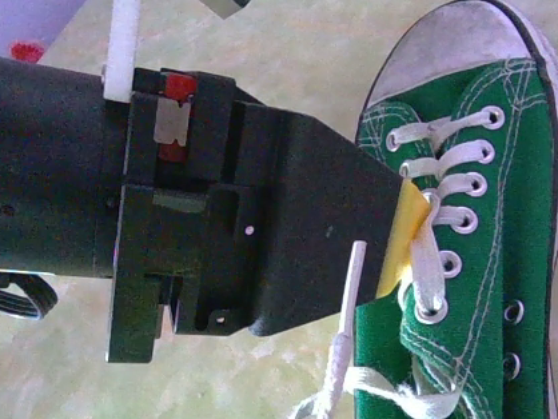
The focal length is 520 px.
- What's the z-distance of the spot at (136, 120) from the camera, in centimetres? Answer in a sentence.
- The photo places the spot at (136, 120) at a depth of 11.1 cm.
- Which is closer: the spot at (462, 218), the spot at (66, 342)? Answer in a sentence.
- Of the spot at (462, 218) and the spot at (66, 342), the camera is closer to the spot at (462, 218).
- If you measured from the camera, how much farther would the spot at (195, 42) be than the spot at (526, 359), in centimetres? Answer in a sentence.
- The spot at (195, 42) sits deeper in the scene than the spot at (526, 359), by 27.5 cm.
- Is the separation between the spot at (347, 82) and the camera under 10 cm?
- no
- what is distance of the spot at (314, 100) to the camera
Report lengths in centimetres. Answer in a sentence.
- In this image, the depth of the spot at (314, 100) is roughly 30.9 cm.
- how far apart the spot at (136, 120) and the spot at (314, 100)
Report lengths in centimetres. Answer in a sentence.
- The Euclidean distance from the spot at (136, 120) to the spot at (314, 100) measures 21.0 cm.
